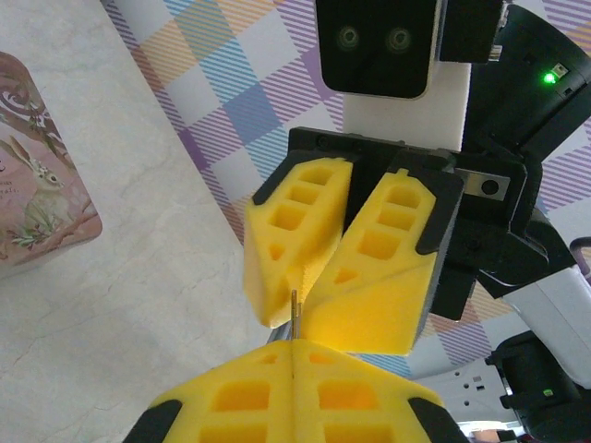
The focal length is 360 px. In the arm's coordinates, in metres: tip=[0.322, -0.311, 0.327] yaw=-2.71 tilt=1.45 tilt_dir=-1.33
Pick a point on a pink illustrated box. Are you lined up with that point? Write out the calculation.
Pink illustrated box: pixel (36, 193)
Going straight down, the gripper lands at: (293, 359)
Offset right in the picture: about -0.045 m
Offset up in the picture: about 0.188 m
Picture right, in the arm's axes = (cos(yaw), sin(yaw)) = (cos(-2.71), sin(-2.71)) = (-0.908, -0.418)
Picture up, in the arm's axes = (-sin(yaw), cos(yaw)) = (0.418, -0.908)
Move = offset right * picture right + offset up * picture up = -0.045 * (-0.908, -0.418) + 0.188 * (0.418, -0.908) = (0.119, -0.152) m
Goal = tip + move = (0.322, -0.311) + (0.119, -0.152) = (0.441, -0.463) m
Length of the move = sqrt(0.119^2 + (-0.152)^2) = 0.193 m
Lined up (within 0.02 m)? 0.193 >= 0.02, so no
